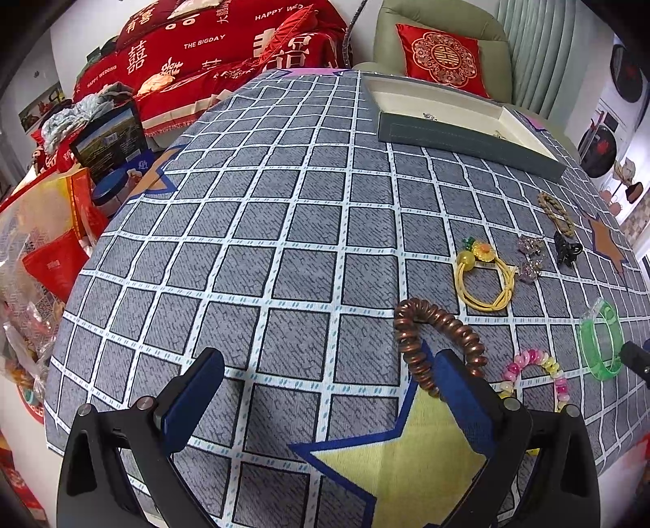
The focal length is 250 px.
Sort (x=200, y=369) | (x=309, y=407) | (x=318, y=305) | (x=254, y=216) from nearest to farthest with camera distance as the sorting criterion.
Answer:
1. (x=200, y=369)
2. (x=309, y=407)
3. (x=318, y=305)
4. (x=254, y=216)

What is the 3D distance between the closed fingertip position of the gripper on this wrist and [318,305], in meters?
0.021

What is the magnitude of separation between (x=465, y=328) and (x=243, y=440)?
0.405ft

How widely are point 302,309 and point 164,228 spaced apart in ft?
0.439

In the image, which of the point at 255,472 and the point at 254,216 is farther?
the point at 254,216

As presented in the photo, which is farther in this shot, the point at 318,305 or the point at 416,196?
the point at 416,196

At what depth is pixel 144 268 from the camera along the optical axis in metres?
0.146

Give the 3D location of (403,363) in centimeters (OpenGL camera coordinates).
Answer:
(3.8, -4.3, -11.8)

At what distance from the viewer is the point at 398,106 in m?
0.289

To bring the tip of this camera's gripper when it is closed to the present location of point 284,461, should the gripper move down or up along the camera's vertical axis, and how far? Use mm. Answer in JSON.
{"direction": "down", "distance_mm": 50}

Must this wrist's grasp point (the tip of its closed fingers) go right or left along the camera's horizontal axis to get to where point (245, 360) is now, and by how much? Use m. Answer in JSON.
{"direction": "left", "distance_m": 0.042}

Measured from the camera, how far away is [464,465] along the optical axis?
87 millimetres

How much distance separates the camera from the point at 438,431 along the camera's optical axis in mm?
98

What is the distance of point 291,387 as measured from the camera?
11.2 cm

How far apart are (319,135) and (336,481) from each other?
281 millimetres

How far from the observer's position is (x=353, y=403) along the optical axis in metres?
0.108

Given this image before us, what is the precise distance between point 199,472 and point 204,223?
0.534 ft

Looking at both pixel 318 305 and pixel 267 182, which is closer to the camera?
pixel 318 305

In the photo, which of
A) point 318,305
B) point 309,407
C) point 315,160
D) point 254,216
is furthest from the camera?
point 315,160

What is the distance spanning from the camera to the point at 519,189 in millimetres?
200

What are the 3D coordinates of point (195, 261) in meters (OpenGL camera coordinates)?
(-0.087, 0.011, -0.149)

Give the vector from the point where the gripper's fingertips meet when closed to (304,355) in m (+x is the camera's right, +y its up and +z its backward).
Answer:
(-0.011, -0.004, 0.010)

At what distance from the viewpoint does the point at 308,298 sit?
136mm

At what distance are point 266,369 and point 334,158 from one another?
182mm

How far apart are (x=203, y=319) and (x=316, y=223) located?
0.095 meters

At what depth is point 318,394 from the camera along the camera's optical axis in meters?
0.110

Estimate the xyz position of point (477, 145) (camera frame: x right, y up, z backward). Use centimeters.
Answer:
(16.5, 14.6, -21.1)
